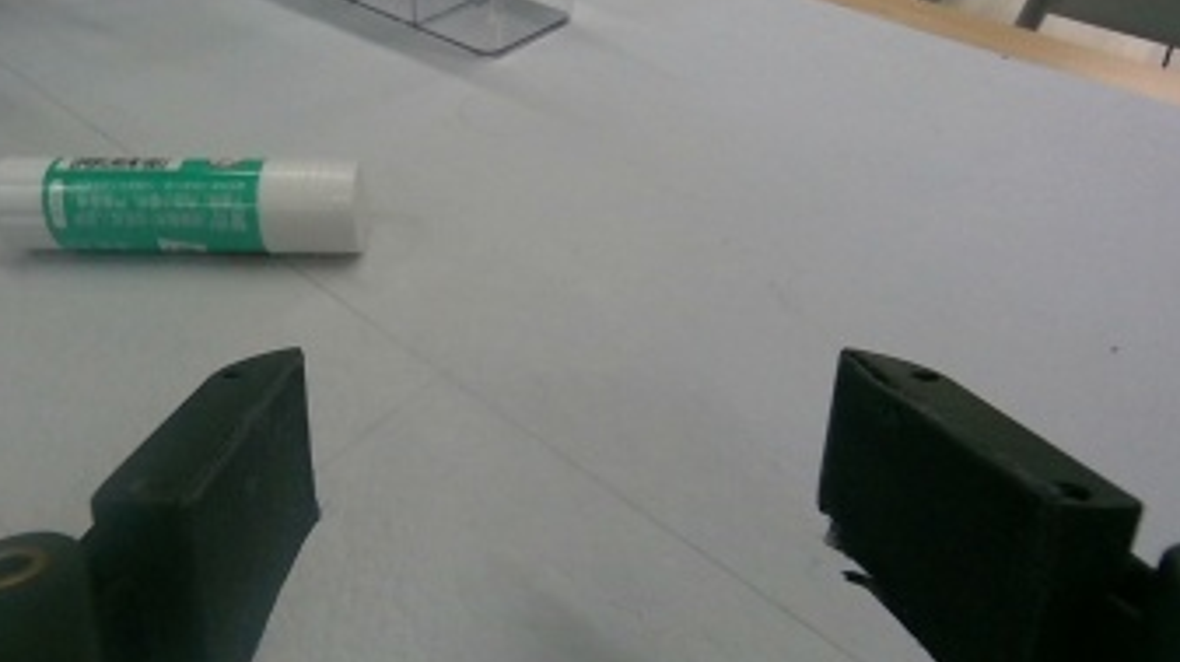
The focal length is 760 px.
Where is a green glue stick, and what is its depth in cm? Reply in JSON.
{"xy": [257, 208], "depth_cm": 20.2}
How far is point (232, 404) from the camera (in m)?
0.083
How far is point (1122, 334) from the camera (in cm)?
20.8
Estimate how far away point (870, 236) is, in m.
0.234
